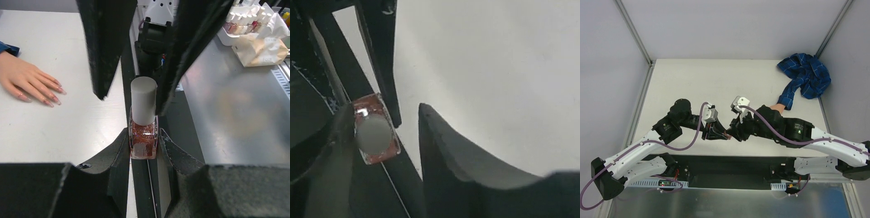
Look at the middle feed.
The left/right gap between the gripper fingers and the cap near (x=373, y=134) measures 0.7 centimeters left.
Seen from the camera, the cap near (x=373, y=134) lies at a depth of 16.4 centimeters.
